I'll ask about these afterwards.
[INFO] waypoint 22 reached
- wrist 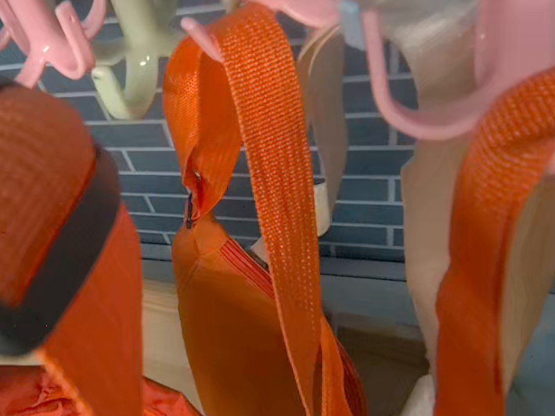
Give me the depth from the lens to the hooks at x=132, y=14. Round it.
0.18 m
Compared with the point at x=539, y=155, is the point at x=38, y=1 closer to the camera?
No
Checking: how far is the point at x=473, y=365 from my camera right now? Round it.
0.17 m
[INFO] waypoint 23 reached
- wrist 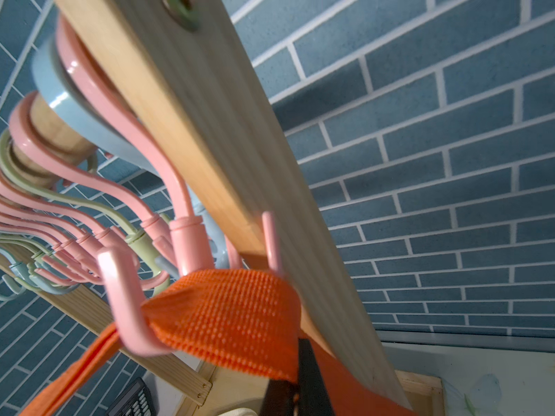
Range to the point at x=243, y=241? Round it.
0.09 m
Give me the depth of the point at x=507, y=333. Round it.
0.39 m
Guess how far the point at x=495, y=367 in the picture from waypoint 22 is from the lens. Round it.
0.16 m
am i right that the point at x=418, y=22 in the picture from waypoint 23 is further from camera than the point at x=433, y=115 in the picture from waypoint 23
No
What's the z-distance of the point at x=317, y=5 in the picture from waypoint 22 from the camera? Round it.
0.18 m
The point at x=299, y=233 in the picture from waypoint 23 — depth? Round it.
0.11 m
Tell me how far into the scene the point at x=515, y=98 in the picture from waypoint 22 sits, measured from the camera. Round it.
0.13 m
